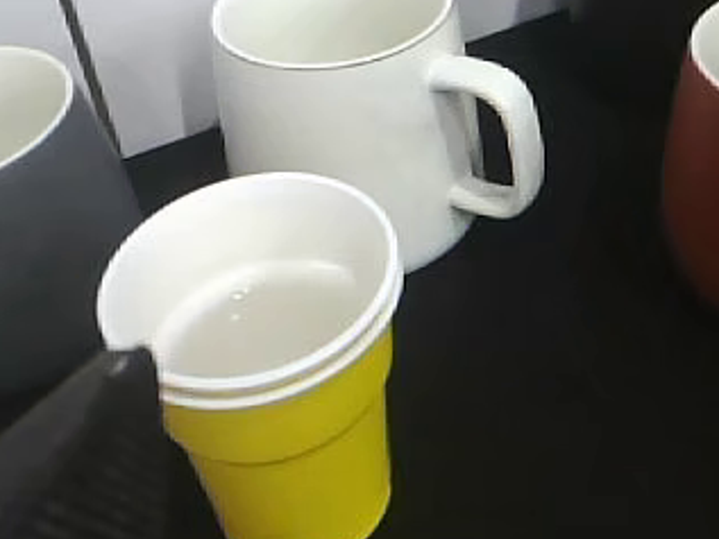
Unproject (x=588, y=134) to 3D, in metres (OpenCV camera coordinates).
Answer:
(0.085, -0.050, 0.409)

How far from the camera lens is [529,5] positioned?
48.2 centimetres

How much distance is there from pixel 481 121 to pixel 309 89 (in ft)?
0.325

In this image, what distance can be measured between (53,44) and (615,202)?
0.685ft

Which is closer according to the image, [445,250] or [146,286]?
[146,286]

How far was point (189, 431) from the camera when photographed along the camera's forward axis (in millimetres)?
255

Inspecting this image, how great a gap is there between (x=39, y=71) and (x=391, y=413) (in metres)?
0.153

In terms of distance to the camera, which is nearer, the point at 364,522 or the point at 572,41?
the point at 364,522

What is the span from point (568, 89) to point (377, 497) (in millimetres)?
204

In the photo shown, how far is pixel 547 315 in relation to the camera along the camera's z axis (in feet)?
1.129

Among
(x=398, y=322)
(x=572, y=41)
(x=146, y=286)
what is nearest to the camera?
(x=146, y=286)

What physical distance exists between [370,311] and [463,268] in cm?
11.8

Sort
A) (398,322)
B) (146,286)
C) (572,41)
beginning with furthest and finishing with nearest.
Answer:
(572,41) > (398,322) > (146,286)

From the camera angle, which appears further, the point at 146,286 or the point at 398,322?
the point at 398,322

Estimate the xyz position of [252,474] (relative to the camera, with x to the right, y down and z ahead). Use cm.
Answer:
(-2.4, 4.6, 26.4)

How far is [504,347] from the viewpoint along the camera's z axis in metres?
0.337

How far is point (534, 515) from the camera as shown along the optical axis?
294 millimetres

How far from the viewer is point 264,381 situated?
0.239m

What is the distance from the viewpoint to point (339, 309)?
260 mm

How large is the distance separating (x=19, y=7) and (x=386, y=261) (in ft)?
0.660

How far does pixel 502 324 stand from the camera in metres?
0.343

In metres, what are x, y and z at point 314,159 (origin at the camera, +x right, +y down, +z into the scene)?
(-0.014, -0.034, 0.342)

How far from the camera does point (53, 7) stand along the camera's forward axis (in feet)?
1.300
